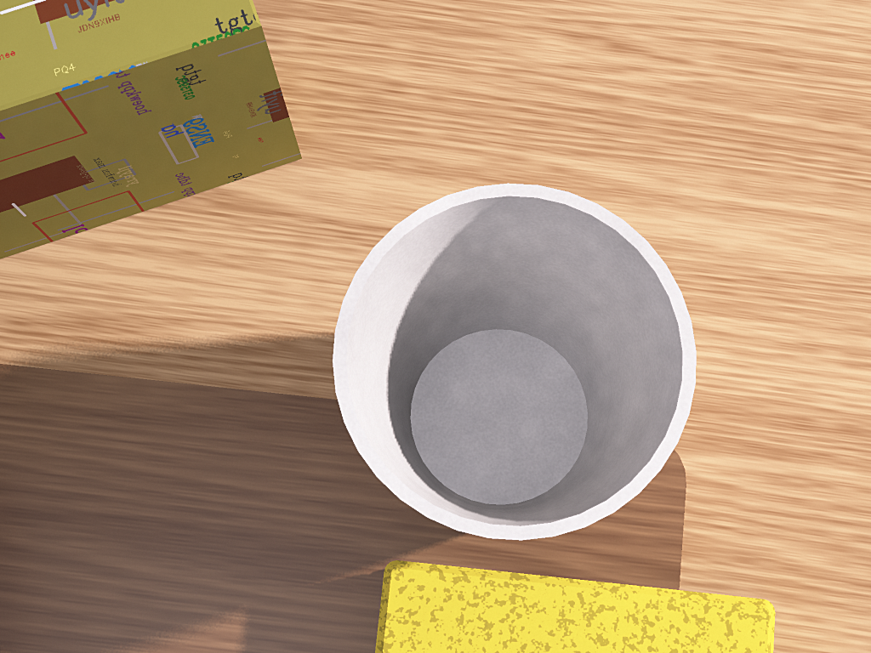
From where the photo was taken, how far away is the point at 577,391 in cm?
38.3

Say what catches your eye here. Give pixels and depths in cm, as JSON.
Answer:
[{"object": "cup", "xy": [515, 361], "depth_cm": 38.5}]

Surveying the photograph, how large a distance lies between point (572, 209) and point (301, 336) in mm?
114

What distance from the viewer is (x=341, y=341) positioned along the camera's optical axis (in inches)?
11.75

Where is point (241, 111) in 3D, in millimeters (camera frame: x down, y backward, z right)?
(-57, -355, -51)

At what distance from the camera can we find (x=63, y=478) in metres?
0.382

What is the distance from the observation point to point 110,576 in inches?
14.82

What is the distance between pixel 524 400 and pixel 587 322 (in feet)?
0.127

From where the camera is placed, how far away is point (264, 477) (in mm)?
382

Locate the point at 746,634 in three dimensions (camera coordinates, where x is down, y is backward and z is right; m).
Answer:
(0.078, -0.341, 0.079)

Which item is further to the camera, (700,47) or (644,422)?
(700,47)

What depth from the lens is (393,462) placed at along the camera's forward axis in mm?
309

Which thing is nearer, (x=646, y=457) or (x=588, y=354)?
(x=646, y=457)

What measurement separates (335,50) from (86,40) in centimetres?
11.3

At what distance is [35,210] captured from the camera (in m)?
0.370

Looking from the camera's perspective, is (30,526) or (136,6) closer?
(136,6)

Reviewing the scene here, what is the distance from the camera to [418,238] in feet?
1.017

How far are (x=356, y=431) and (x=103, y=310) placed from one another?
0.428 feet
